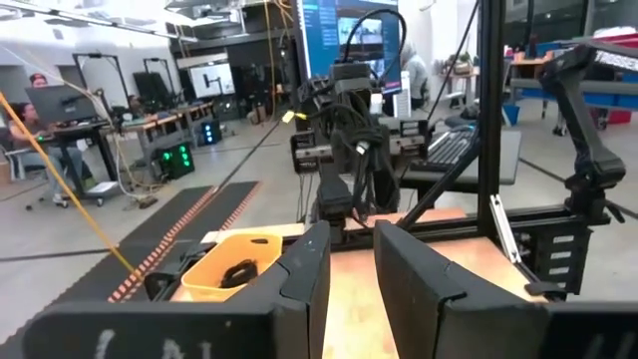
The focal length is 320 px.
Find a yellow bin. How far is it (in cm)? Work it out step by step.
Location: (255, 247)
Endpoints: (191, 296), (271, 234)
Span in the image = √((271 − 191)² + (296 − 234)²) = 101 px
True span ≈ 21.3 cm
Distance = focal length × true span ÷ span in the image = 320 × 21.3 ÷ 101 = 67.5 cm
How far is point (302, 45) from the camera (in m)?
1.030
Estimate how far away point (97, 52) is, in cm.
462.9
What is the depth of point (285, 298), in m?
0.059
